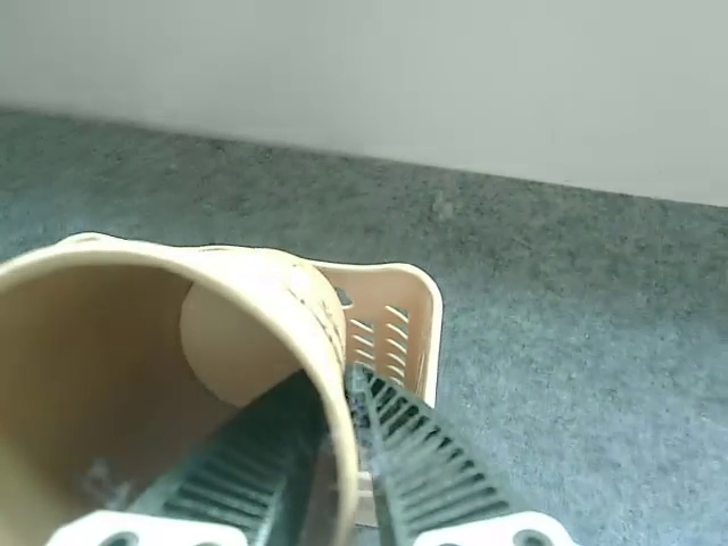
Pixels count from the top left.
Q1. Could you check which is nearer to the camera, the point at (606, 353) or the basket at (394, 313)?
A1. The basket at (394, 313)

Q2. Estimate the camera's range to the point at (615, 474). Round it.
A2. 30 centimetres

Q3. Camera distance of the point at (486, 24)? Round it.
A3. 31 centimetres

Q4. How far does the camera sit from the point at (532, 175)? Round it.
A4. 41 centimetres

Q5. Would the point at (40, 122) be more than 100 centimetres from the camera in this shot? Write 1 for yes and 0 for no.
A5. 0

